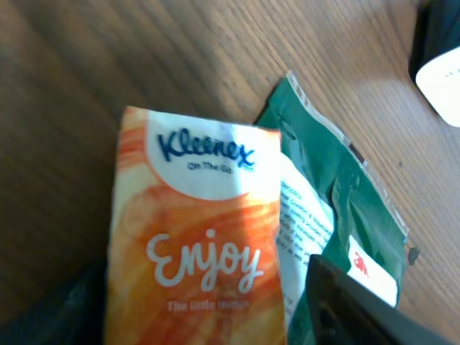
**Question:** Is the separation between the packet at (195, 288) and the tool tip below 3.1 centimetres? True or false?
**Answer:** true

